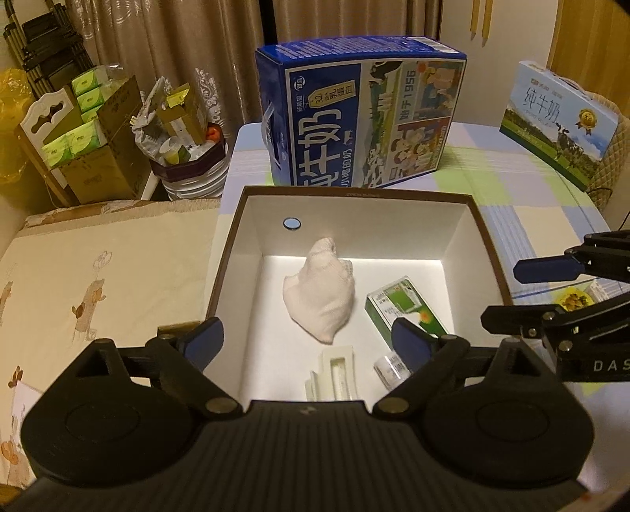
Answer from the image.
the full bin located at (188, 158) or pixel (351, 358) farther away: full bin located at (188, 158)
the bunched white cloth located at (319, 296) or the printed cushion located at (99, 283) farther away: printed cushion
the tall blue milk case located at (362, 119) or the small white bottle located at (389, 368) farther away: tall blue milk case
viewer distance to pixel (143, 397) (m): 0.055
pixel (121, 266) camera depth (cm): 73.7
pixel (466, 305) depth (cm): 28.6
